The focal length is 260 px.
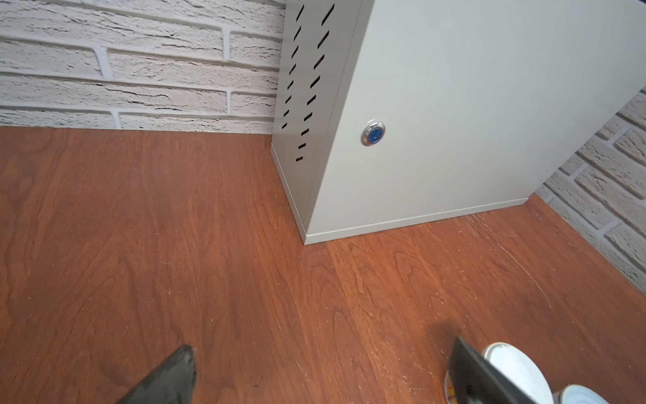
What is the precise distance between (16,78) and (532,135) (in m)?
0.757

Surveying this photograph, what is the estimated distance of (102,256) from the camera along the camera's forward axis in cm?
29.7

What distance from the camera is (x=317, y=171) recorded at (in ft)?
0.999

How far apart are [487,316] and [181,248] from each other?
0.428 m

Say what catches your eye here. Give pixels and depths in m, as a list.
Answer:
- bench [361, 298]: 0.339 m

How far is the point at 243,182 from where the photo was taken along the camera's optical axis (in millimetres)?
425

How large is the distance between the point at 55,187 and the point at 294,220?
1.037 ft

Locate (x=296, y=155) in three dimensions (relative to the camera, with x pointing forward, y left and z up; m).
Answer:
(0.369, 0.037, 0.061)

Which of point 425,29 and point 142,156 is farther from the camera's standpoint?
point 142,156

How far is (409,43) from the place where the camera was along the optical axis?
217mm

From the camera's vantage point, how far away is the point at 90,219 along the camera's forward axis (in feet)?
1.062

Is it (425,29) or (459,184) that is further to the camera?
(459,184)

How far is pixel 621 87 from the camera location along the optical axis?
39.1 cm

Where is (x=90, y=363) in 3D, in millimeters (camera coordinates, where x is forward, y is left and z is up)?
(233, 212, -137)

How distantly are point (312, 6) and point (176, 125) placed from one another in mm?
338

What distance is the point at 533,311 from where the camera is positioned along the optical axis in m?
0.394

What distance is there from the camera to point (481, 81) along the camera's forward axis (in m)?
0.278

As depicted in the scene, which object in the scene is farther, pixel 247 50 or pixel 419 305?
pixel 247 50
